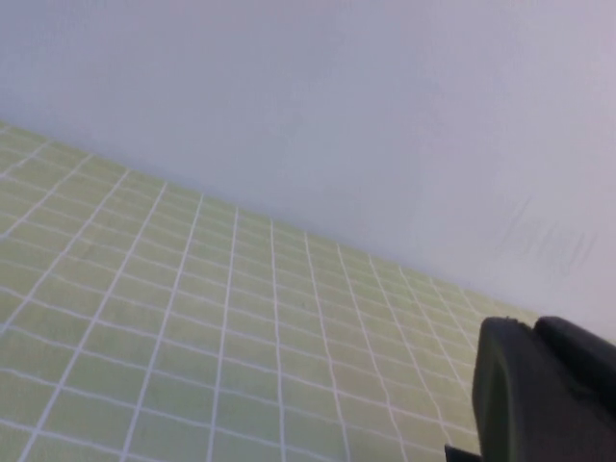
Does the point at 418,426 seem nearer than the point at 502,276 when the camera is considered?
Yes

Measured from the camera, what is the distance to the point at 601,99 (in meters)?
0.751

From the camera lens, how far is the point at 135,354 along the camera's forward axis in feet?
1.376

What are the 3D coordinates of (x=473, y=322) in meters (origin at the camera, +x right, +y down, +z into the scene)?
(0.215, 0.107, 0.743)

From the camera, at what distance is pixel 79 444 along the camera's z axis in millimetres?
328

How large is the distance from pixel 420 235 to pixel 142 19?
45.3 cm

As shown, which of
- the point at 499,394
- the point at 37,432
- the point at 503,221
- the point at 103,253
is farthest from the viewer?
the point at 503,221

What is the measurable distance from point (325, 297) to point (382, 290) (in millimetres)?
115

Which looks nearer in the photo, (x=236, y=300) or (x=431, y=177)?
(x=236, y=300)

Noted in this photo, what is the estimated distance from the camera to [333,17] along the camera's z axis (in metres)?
0.696

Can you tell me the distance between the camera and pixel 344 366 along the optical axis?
0.521m

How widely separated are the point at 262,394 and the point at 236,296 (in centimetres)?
14.1

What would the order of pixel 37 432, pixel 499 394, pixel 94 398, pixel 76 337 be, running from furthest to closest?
pixel 76 337, pixel 94 398, pixel 37 432, pixel 499 394

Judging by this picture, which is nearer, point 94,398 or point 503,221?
point 94,398

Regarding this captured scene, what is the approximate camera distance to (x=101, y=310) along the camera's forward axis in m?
0.452

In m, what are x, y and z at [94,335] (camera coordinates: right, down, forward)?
(-0.151, 0.070, 0.421)

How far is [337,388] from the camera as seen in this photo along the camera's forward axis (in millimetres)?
483

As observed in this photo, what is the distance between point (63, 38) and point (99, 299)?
38.4 centimetres

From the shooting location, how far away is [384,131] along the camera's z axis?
0.756 metres

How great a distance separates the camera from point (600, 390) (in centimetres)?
8.5

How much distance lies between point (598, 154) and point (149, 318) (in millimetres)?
628

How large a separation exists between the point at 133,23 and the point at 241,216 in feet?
0.862

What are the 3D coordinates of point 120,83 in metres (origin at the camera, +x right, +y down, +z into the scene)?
(-0.224, -0.190, 0.715)
